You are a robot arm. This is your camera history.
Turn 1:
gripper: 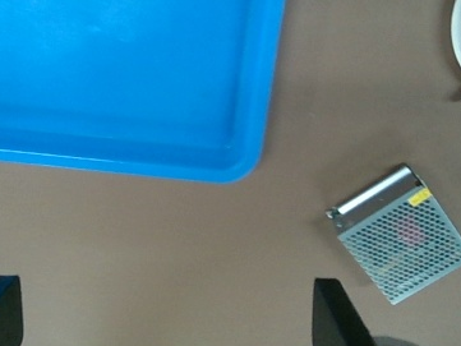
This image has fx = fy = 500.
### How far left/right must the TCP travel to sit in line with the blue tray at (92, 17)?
Left by 88 mm

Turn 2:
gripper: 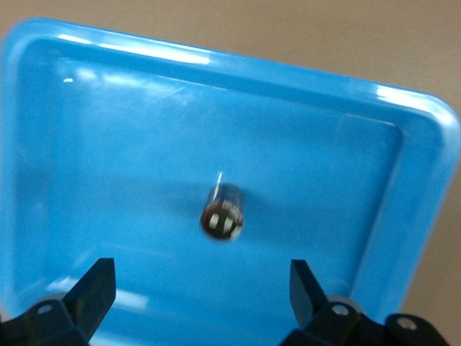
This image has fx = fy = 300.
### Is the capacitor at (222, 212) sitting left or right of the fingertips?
Right

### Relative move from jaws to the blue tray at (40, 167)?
Left by 144 mm / up by 50 mm / forward by 95 mm

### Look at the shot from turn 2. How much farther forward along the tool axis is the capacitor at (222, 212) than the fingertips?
Approx. 37 mm

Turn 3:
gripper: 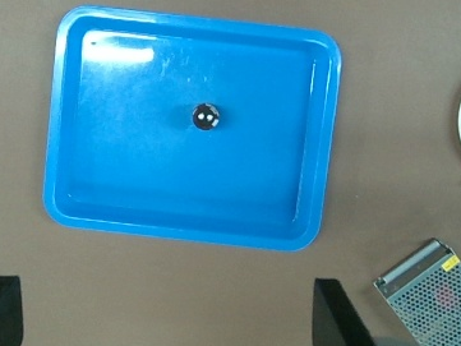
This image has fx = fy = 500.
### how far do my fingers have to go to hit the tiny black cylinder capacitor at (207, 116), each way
Right by 20 mm / up by 29 mm / forward by 396 mm

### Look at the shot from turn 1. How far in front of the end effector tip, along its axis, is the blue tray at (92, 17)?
Approx. 308 mm

